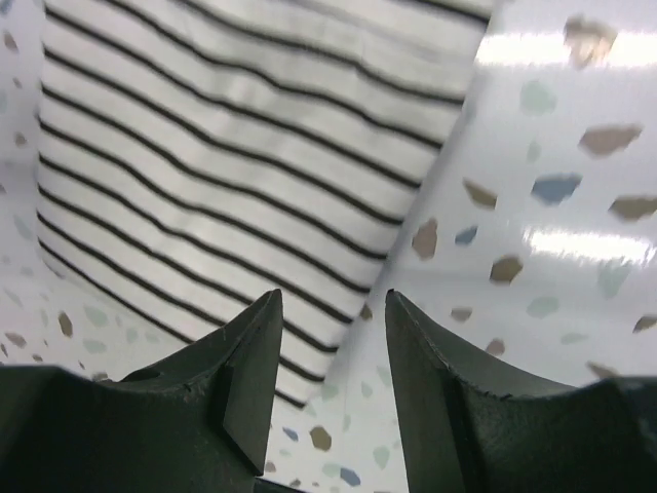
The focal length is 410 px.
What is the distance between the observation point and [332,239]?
0.687 ft

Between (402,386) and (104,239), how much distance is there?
0.225m

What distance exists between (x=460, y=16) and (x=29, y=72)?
0.788ft

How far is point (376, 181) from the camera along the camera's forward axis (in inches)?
7.60

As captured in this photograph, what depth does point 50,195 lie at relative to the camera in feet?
0.841

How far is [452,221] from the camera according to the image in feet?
0.621

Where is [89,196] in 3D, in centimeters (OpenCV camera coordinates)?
(-15.3, -3.5, 24.8)

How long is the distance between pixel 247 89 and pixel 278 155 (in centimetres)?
3.5

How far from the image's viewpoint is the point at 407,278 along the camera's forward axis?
0.672 ft

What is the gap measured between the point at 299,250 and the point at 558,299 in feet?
0.424

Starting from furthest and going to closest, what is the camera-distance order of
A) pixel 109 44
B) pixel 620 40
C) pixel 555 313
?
pixel 109 44
pixel 555 313
pixel 620 40

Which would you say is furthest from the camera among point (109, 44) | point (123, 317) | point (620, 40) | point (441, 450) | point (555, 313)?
point (123, 317)

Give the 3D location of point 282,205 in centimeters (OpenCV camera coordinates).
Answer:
(-2.8, -2.5, 21.2)

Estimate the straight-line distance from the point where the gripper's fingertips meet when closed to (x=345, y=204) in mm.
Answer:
67

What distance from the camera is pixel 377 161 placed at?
0.190 meters

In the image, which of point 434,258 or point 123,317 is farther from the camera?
point 123,317

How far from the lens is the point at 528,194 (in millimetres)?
176

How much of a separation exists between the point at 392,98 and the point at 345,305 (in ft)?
0.351

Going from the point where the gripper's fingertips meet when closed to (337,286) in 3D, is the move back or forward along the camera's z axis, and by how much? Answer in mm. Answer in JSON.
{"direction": "forward", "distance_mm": 67}

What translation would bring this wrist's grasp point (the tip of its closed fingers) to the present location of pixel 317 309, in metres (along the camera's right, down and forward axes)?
(-0.009, 0.014, 0.075)

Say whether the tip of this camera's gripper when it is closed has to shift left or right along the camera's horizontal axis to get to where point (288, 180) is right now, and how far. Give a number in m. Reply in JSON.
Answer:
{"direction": "left", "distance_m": 0.023}

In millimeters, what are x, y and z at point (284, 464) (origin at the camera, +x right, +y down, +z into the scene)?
(-35, 144, 272)

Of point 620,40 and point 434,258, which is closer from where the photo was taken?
point 620,40

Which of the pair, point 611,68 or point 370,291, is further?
point 370,291

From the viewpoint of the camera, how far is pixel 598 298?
7.12 inches

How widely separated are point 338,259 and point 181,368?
0.139m

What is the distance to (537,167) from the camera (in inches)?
6.76
